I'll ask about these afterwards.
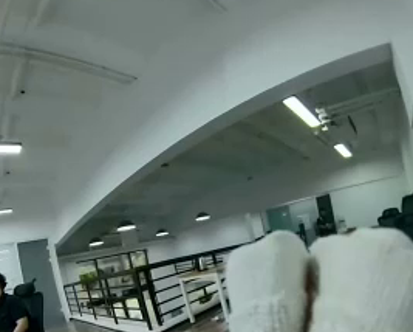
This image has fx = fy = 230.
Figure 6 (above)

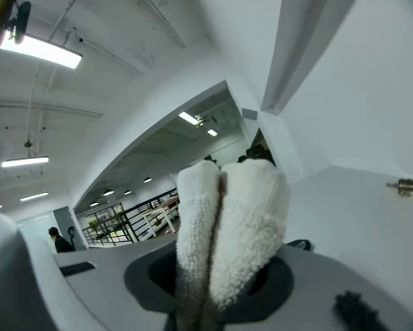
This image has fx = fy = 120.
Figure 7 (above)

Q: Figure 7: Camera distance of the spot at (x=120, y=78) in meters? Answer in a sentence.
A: I'd say 1.92 m.
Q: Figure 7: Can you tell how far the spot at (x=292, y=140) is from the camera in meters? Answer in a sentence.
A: Its depth is about 1.13 m.
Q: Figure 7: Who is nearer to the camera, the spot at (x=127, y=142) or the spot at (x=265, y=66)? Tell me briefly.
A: Should be the spot at (x=265, y=66).
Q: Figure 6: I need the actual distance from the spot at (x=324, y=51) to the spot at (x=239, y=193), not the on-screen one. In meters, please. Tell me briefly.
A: roughly 4.29 m
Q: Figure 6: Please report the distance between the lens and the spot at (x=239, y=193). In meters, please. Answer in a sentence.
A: It's roughly 5.60 m from the lens.
